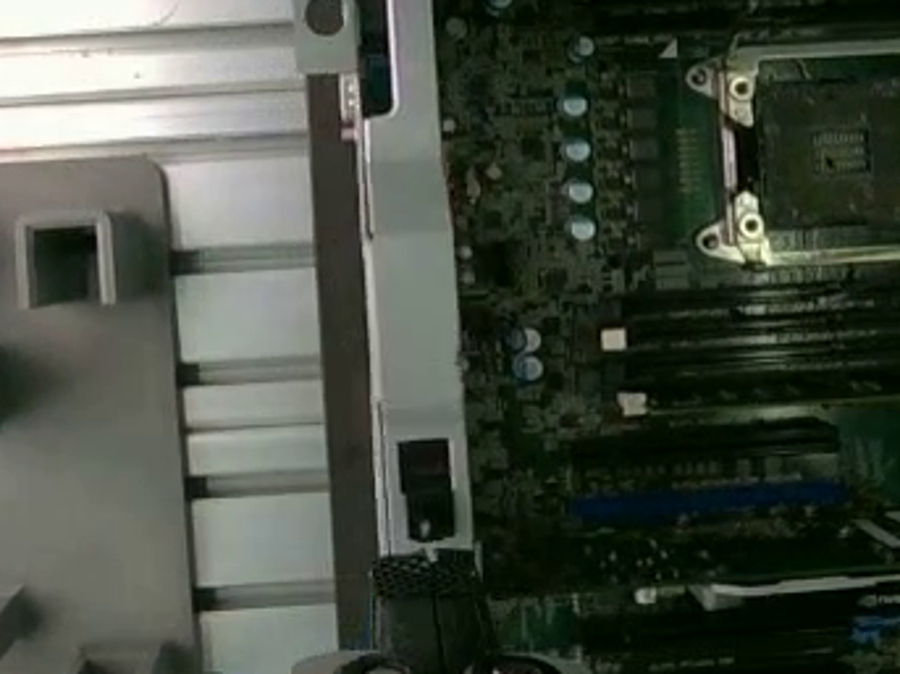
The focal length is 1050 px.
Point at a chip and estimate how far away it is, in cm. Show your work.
Location: (846, 145)
Opposite edges: (840, 79), (845, 226)
Span in the image = sqrt((845 - 840)^2 + (226 - 79)^2) = 147 px
Actual span ≈ 5.0 cm
Depth = focal length * actual span / span in the image = 1050 * 5.0 / 147 = 35.7 cm
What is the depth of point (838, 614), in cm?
28.6
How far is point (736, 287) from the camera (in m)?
0.351
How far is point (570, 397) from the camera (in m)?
0.350
